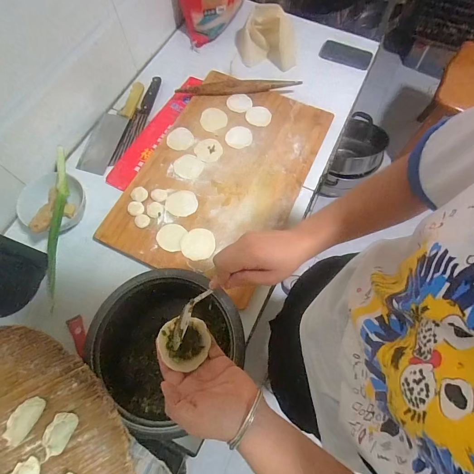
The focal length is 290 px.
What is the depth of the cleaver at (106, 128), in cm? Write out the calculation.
Edge pixels: (135, 81), (90, 173)
Actual size across the line of sight: about 26.9 cm
Apparent size = sqrt((135 - 90)^2 + (173 - 81)^2) = 102 px
Distance from the camera = focal length * actual size / apparent size = 290 * 26.9 / 102 = 76.5 cm
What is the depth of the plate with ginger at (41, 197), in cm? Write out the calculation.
Edge pixels: (16, 204), (85, 204)
Actual size across the line of sight: about 15.2 cm
Apparent size = 85 - 16 = 69 px
Distance from the camera = focal length * actual size / apparent size = 290 * 15.2 / 69 = 63.9 cm
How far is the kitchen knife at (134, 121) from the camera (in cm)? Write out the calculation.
Edge pixels: (160, 77), (111, 166)
Actual size across the line of sight: about 27.6 cm
Apparent size = sqrt((160 - 111)^2 + (166 - 77)^2) = 102 px
Distance from the camera = focal length * actual size / apparent size = 290 * 27.6 / 102 = 78.5 cm
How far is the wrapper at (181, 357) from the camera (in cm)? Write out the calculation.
Edge pixels: (155, 343), (211, 343)
Actual size across the line of sight: about 6.9 cm
Apparent size = 211 - 155 = 56 px
Distance from the camera = focal length * actual size / apparent size = 290 * 6.9 / 56 = 35.7 cm
